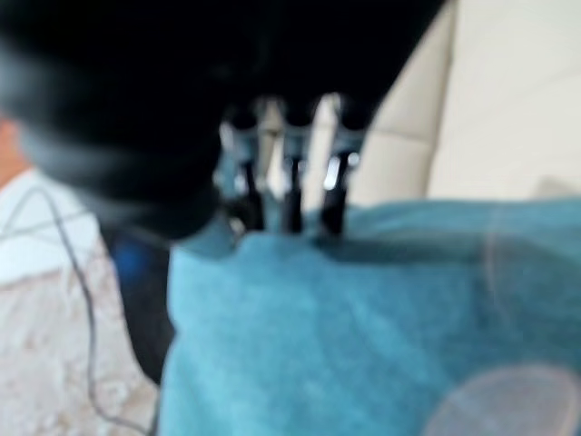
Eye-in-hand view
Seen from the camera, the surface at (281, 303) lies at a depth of 11 centimetres.
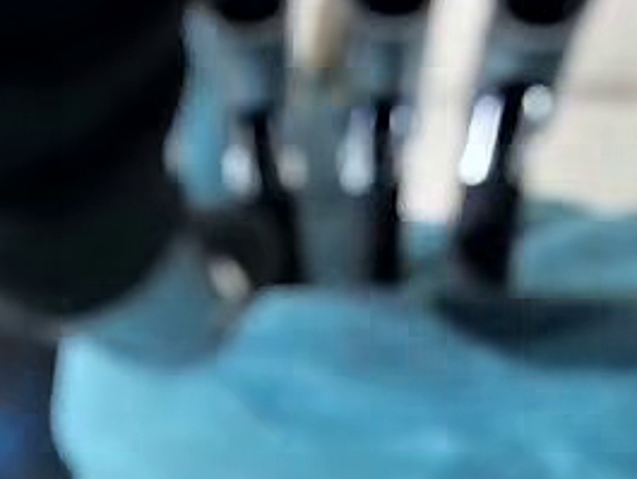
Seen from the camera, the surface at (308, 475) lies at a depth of 11 centimetres.
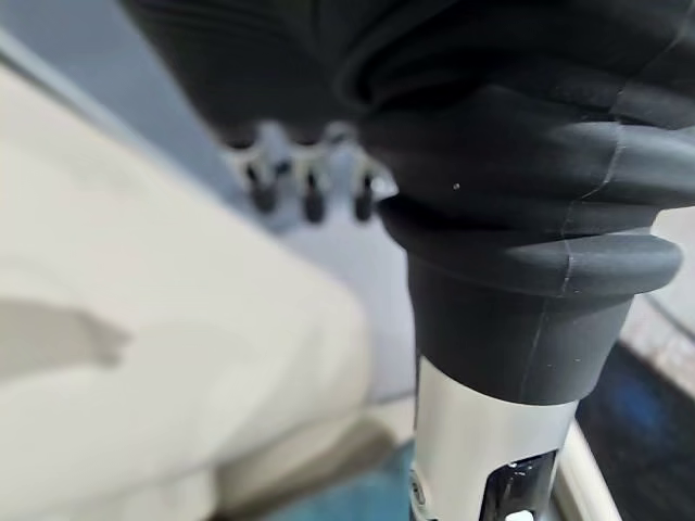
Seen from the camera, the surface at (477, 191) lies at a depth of 7 centimetres.
